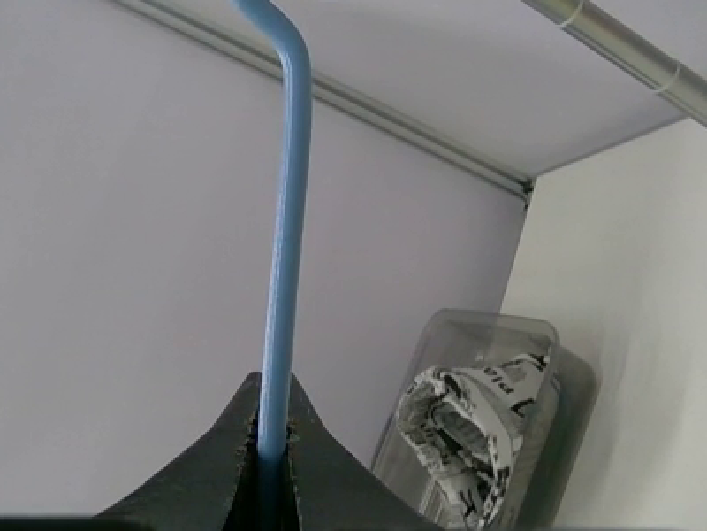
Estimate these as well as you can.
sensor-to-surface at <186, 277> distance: 0.930 metres.
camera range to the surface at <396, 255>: 1.053 metres.
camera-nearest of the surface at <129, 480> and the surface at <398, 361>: The surface at <129, 480>.
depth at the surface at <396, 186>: 1.067 metres.
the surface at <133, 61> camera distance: 0.939 metres.
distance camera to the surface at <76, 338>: 0.867 metres.
